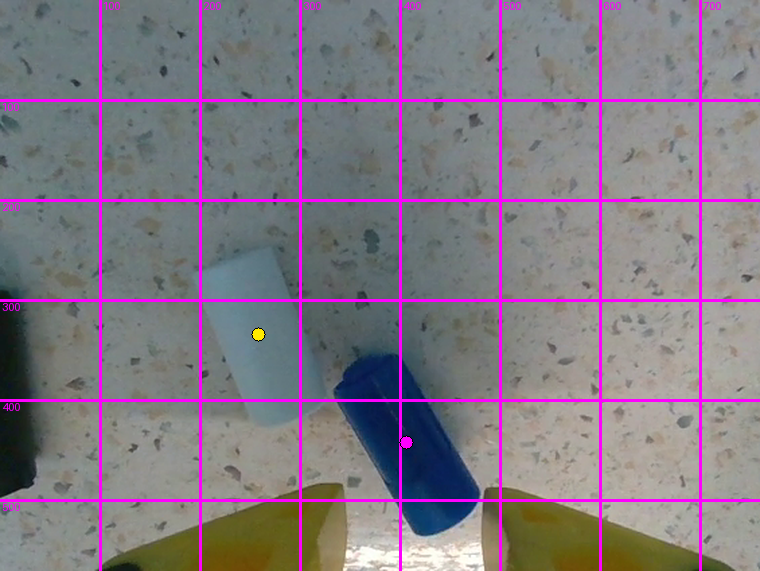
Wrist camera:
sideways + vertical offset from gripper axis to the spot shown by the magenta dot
0.001 meters left, then 0.007 meters up
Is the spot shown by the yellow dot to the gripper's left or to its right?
Left
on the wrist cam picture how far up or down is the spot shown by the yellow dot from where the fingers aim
0.028 meters up
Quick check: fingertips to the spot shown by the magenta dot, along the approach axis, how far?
0.011 meters
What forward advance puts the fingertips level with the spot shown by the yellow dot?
0.015 meters
